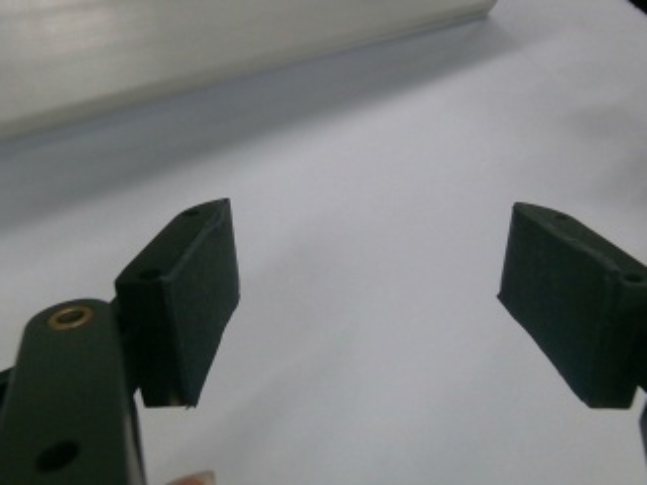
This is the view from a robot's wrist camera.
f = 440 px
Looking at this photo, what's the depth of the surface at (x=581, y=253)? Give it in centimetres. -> 8.1 cm
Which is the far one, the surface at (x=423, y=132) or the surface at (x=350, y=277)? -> the surface at (x=423, y=132)
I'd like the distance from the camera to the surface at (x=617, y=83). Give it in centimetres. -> 39.0 cm
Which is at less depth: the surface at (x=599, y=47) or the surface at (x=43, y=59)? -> the surface at (x=43, y=59)
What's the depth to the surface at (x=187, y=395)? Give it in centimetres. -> 8.1 cm
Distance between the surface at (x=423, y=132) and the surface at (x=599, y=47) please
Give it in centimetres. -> 27.9 cm
